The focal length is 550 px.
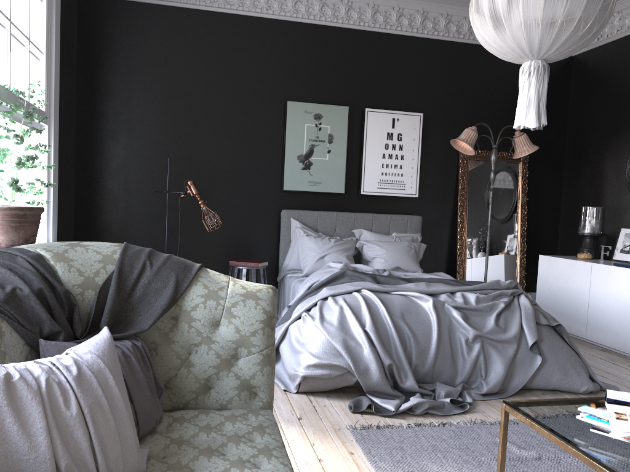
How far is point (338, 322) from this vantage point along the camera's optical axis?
4.00 metres

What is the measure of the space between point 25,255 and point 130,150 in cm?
437

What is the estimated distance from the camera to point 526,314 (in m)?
4.30

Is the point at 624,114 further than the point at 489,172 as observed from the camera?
No

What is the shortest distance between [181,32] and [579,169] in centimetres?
524

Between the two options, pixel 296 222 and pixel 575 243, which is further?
pixel 575 243

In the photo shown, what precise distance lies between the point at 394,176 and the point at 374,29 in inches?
70.7

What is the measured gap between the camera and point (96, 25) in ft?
19.6

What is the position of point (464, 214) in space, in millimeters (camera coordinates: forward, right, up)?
(6997, 1914, 412)

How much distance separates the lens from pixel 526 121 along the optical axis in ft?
10.3

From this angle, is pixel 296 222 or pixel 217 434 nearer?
pixel 217 434

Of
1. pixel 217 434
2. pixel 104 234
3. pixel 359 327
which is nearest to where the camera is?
pixel 217 434

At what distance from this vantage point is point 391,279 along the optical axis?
4669 mm

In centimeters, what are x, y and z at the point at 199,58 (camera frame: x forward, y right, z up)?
(624, -132, 216)

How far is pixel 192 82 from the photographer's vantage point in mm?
6250

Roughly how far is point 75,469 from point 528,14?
2.90 meters

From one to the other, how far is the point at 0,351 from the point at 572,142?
729cm

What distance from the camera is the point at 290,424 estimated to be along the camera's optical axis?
335 centimetres

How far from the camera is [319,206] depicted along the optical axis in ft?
22.0

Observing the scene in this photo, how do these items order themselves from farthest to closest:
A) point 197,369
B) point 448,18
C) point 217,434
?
1. point 448,18
2. point 197,369
3. point 217,434

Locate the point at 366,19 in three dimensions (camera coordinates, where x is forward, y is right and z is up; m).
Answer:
(6.58, 0.62, 2.75)

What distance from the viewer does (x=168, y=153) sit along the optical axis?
6254mm

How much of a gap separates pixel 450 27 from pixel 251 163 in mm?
3036
